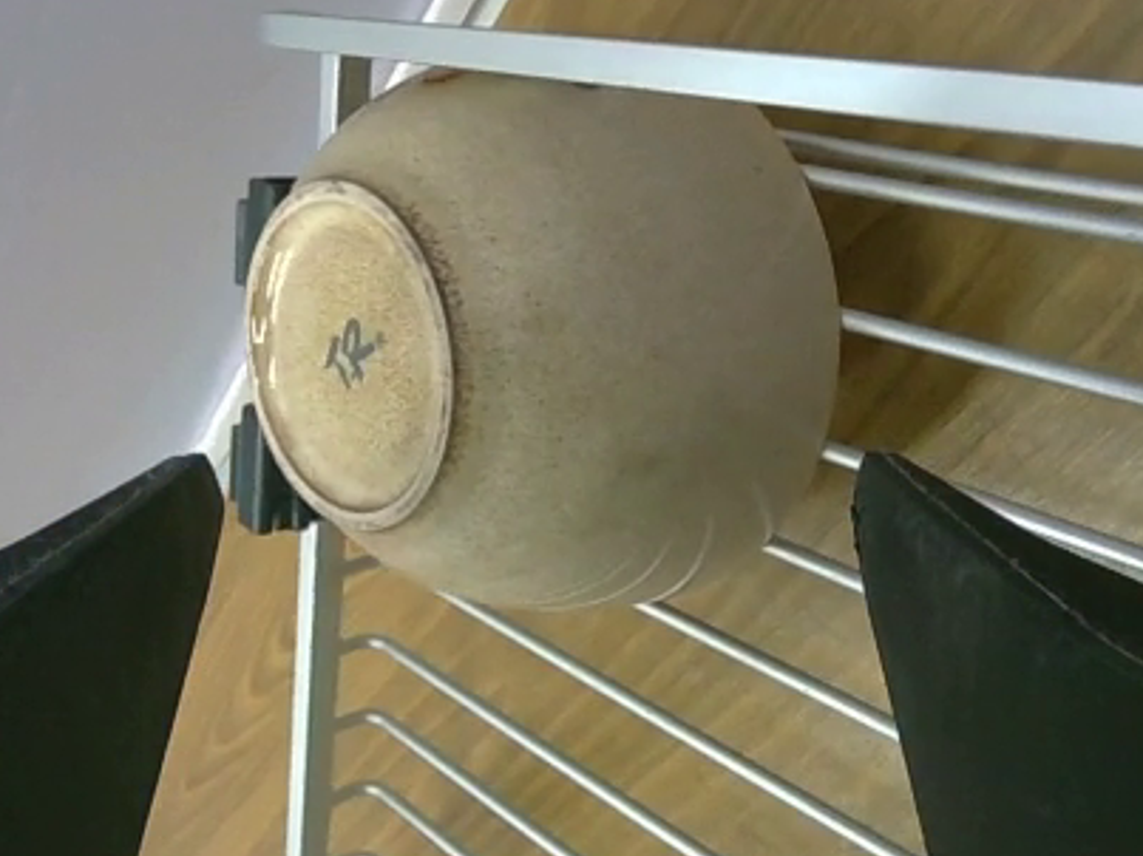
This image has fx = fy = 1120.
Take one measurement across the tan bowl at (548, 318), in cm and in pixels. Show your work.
Real span ≈ 10.5 cm
Edges: (251, 341), (838, 341)
Span in the image = 838 - 251 = 587 px
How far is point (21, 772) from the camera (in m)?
0.099
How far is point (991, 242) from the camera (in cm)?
22.0
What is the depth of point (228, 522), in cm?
44.6
